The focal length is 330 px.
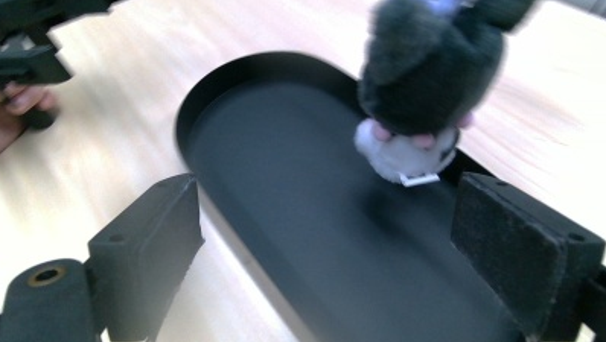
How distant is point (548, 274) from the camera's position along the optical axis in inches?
2.55

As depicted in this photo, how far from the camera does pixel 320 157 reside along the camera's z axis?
270mm

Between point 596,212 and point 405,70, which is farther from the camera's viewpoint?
point 596,212

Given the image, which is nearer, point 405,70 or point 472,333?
point 405,70

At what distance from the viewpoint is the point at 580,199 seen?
24.2 centimetres

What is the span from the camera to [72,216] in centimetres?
25.3

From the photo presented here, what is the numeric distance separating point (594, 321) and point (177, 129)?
0.263 meters

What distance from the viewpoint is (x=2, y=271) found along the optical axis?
9.09 inches

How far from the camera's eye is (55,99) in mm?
310

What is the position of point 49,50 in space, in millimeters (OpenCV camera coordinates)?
(-157, -75, 201)

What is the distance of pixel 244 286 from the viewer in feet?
0.711

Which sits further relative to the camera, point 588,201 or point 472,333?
point 588,201

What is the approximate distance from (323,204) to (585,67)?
29.5cm

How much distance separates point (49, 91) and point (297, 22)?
266 mm

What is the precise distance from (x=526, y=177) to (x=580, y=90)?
0.124 meters

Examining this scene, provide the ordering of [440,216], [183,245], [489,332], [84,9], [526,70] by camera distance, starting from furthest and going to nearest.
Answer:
1. [526,70]
2. [84,9]
3. [440,216]
4. [489,332]
5. [183,245]

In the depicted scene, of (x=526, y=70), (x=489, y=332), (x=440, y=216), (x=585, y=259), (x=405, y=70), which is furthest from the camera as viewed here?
(x=526, y=70)

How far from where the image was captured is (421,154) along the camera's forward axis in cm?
19.2

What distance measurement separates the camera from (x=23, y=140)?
0.301 meters

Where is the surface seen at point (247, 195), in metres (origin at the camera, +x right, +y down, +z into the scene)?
(-0.043, 0.019, 0.254)

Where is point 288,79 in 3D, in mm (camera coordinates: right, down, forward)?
(-14, -89, 321)

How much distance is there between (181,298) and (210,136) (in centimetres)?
13.7

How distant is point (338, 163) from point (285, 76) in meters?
0.111
